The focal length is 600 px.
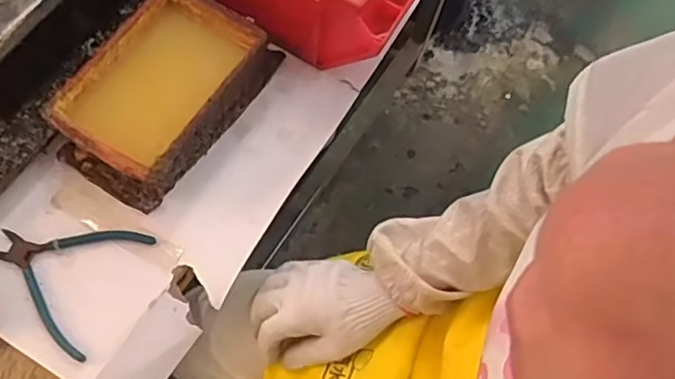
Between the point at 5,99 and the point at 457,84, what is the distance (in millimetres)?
1232

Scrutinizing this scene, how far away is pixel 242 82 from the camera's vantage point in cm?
61.1

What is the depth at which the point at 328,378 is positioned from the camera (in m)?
0.56

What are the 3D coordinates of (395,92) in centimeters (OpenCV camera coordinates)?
(15.5, -25.9, 161.8)

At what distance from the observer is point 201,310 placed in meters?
0.61

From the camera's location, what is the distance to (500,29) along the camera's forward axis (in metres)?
1.74

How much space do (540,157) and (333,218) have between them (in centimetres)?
99.9

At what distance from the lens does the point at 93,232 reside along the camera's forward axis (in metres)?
0.57

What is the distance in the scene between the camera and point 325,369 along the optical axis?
0.57 meters

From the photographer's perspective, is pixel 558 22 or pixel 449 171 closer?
pixel 449 171

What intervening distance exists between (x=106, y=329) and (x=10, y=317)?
8.8 centimetres

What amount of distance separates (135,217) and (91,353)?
0.439 ft

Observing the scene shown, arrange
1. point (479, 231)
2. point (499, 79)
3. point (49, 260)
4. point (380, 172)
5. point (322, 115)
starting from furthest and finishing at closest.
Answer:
point (499, 79) > point (380, 172) > point (322, 115) > point (49, 260) > point (479, 231)

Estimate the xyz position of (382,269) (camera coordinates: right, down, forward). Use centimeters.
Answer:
(4.0, 7.3, 55.3)

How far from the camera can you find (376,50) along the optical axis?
1.959ft

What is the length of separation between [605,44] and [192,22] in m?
1.56

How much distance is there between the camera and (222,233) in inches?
22.82

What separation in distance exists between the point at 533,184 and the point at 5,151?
1.661 feet

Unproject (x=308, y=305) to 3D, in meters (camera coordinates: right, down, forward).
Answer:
(-0.027, 0.107, 0.556)

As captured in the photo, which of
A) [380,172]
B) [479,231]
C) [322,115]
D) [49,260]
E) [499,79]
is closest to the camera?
[479,231]

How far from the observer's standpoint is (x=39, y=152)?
593mm

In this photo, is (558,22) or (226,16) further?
(558,22)

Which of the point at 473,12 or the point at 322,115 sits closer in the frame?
the point at 322,115
